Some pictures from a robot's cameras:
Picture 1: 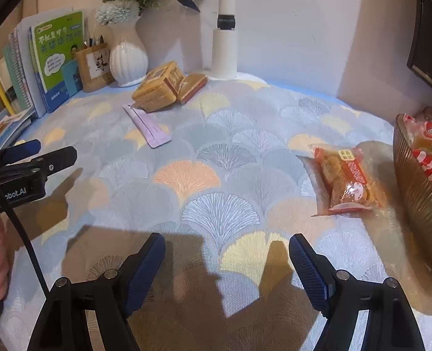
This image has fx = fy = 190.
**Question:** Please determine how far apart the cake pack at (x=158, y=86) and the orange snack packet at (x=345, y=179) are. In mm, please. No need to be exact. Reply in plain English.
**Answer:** 233 millimeters or so.

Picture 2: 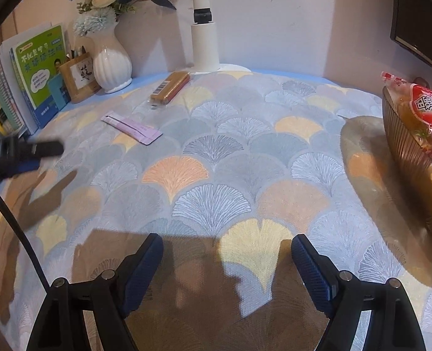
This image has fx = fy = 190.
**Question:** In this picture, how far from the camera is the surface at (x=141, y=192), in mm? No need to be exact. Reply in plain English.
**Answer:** 154 millimeters or so.

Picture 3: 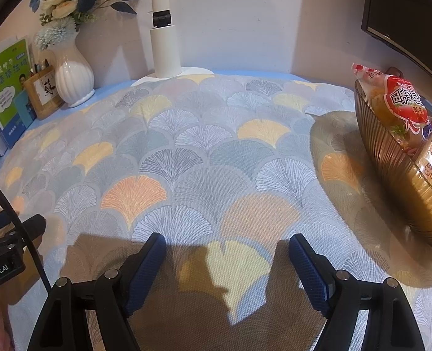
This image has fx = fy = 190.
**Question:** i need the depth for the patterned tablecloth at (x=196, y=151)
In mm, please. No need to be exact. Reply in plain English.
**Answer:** Roughly 178 millimeters from the viewpoint.

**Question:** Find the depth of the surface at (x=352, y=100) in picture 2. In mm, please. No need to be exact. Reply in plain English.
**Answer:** It's roughly 244 millimeters from the lens.

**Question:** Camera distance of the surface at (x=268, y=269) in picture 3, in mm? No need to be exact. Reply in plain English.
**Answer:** 105 millimeters or so.

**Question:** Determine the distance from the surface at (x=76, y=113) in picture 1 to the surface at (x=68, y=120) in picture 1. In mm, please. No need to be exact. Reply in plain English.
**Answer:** 20 millimeters

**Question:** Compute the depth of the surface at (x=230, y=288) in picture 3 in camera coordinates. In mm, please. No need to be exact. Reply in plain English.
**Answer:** Somewhere near 99 millimeters.

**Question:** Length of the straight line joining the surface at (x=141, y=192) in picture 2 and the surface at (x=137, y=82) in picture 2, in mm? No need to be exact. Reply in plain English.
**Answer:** Looks like 356 millimeters.

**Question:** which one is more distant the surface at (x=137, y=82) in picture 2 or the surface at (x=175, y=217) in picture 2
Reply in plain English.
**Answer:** The surface at (x=137, y=82) in picture 2 sits farther back.

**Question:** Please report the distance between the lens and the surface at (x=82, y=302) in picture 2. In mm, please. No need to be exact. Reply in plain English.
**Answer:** I'd say 53 millimeters.

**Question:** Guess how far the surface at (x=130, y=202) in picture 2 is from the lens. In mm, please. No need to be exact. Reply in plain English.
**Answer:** Estimated at 148 millimeters.

